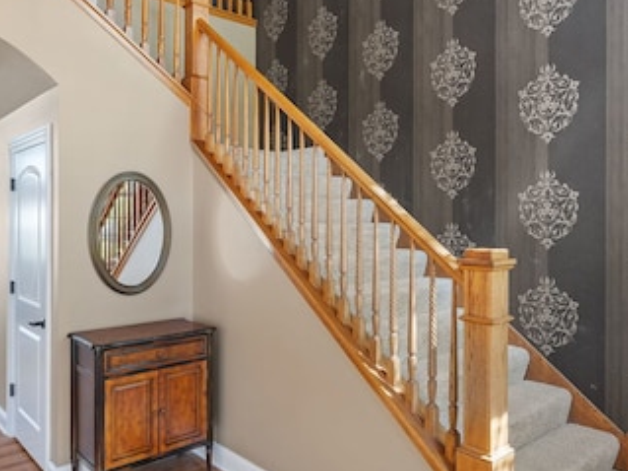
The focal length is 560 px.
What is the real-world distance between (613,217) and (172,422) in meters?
2.61

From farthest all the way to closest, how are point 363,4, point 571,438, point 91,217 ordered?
point 363,4 → point 91,217 → point 571,438

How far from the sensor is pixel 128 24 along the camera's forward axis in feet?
11.4

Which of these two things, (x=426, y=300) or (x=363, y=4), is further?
(x=363, y=4)

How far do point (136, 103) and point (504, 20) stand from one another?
2.28 metres

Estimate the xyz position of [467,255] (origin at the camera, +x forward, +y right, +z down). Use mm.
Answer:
(2047, 563, 69)

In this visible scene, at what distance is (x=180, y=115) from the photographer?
145 inches

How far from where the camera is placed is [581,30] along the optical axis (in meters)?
2.93

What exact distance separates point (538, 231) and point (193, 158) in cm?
219

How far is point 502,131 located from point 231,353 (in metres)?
2.08

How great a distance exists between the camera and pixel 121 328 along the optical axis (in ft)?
11.2

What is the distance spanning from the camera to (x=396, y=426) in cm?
238

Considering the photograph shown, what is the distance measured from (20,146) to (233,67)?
5.06ft

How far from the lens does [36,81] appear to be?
130 inches

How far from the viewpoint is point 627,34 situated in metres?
2.78

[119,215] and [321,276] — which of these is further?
[119,215]

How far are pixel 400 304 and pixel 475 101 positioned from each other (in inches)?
53.4

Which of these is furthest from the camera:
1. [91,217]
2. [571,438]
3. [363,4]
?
[363,4]

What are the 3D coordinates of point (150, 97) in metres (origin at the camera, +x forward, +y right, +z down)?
(3.55, -1.03, -0.88)

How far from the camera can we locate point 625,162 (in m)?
2.81

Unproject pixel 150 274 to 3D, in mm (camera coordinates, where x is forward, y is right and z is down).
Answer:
(3572, -1024, 242)

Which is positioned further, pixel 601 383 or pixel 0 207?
pixel 0 207

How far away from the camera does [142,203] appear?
11.8ft
